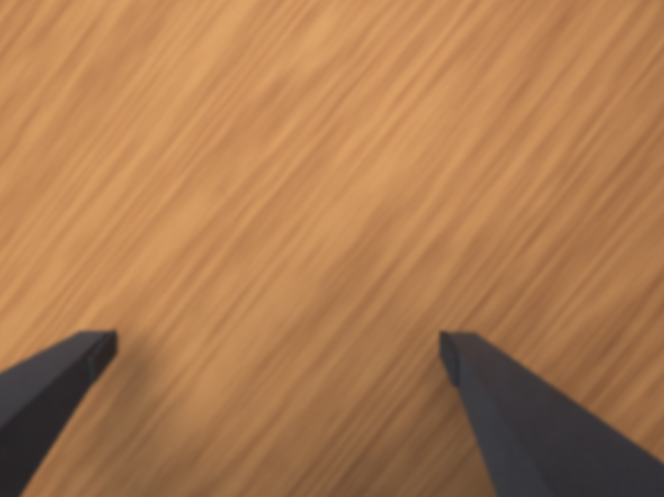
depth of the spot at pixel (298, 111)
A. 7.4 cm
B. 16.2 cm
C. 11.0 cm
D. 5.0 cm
B. 16.2 cm
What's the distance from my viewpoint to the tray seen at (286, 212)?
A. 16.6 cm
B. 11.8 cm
A. 16.6 cm
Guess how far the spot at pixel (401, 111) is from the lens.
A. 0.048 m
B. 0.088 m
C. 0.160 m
C. 0.160 m
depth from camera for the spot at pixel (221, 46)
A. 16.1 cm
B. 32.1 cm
A. 16.1 cm
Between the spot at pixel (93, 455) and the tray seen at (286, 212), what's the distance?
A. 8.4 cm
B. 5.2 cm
A. 8.4 cm
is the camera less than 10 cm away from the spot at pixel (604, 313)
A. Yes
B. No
B. No
